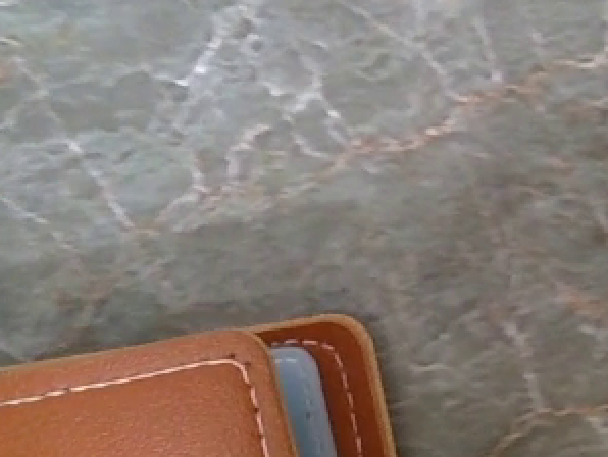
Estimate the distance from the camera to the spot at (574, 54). The spot at (574, 54) appears at a camera distance of 94 mm.
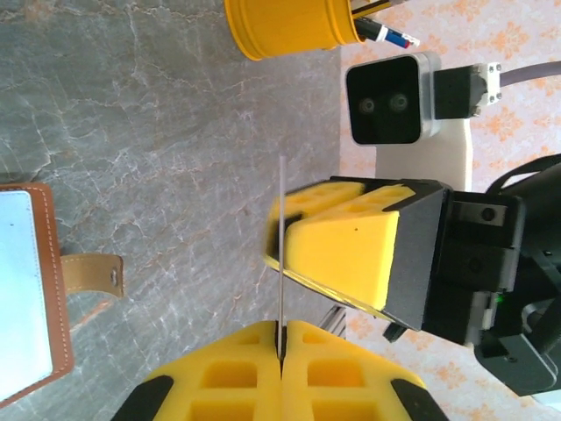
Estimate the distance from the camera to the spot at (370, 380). The spot at (370, 380) appears at a camera distance of 62 mm.
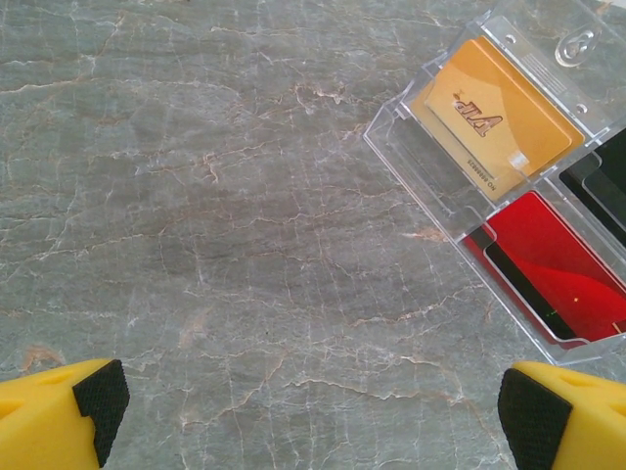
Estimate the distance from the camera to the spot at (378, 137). The spot at (378, 137) appears at a camera distance of 279 mm.
